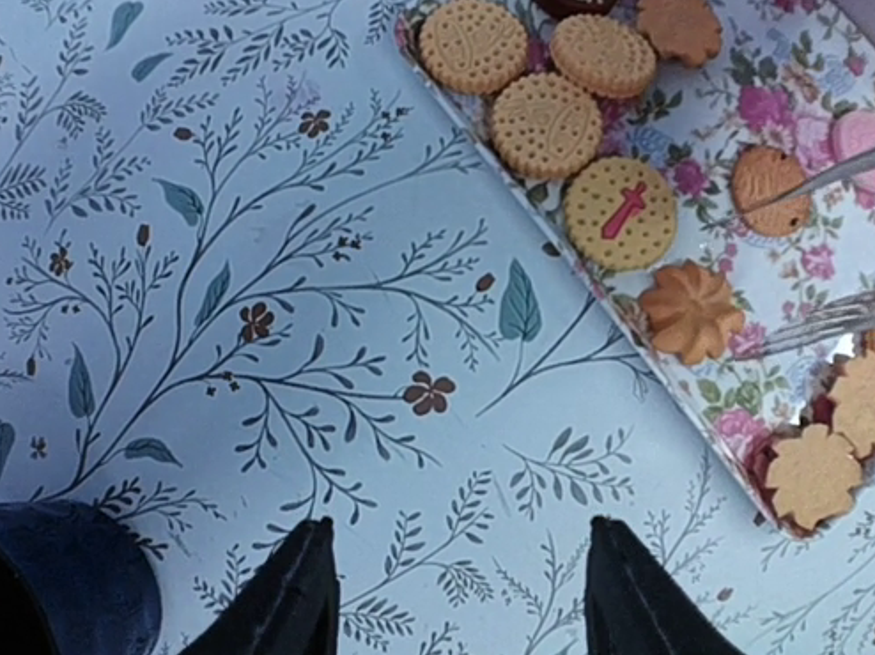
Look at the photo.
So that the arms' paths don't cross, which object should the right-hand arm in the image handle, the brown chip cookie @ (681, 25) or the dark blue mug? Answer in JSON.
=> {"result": "the brown chip cookie"}
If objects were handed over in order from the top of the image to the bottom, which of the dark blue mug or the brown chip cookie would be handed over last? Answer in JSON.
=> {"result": "the dark blue mug"}
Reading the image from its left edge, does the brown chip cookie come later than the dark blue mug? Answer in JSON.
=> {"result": "yes"}
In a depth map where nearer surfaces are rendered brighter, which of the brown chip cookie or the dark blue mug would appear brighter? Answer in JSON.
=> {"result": "the dark blue mug"}
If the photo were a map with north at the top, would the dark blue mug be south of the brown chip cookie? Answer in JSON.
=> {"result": "yes"}
